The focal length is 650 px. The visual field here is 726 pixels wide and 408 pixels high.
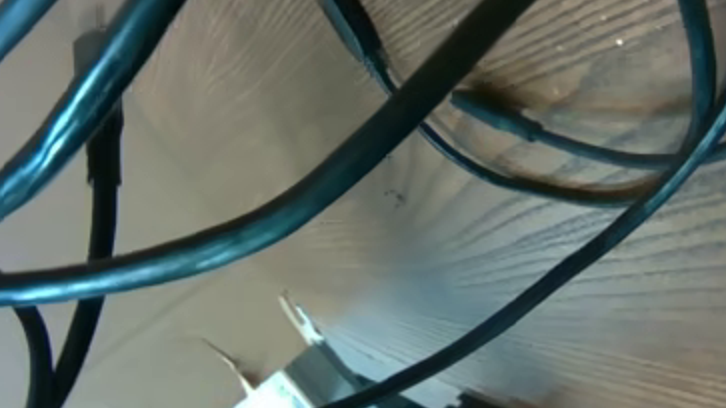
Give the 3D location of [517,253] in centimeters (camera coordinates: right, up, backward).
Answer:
(6.7, -2.1, -27.6)

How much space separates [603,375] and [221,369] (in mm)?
647

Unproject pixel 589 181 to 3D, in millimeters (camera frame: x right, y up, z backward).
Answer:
(74, 8, -205)

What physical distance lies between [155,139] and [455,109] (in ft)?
2.17

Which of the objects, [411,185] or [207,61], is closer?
[411,185]

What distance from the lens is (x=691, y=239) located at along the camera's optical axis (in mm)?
182

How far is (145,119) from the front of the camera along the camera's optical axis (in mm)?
837

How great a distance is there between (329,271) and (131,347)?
352 mm

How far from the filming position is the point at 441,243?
1.110 feet

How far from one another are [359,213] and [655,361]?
218 millimetres

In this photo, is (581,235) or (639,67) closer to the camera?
(639,67)

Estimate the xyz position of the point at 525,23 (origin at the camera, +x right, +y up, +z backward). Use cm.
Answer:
(4.7, 5.2, -18.7)

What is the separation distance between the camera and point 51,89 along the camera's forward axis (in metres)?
0.82

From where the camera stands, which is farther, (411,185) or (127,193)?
(127,193)

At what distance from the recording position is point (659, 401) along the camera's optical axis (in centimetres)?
25.5

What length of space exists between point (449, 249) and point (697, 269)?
0.16 meters

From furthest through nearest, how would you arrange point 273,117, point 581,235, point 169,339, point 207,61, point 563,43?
point 169,339
point 207,61
point 273,117
point 581,235
point 563,43

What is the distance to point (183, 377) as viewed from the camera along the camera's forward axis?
827 mm

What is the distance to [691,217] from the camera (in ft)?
0.58

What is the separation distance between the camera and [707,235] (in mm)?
176

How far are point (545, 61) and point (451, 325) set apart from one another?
0.819 ft

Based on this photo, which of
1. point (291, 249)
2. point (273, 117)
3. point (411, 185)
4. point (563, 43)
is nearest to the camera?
point (563, 43)

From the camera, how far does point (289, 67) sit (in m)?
0.35
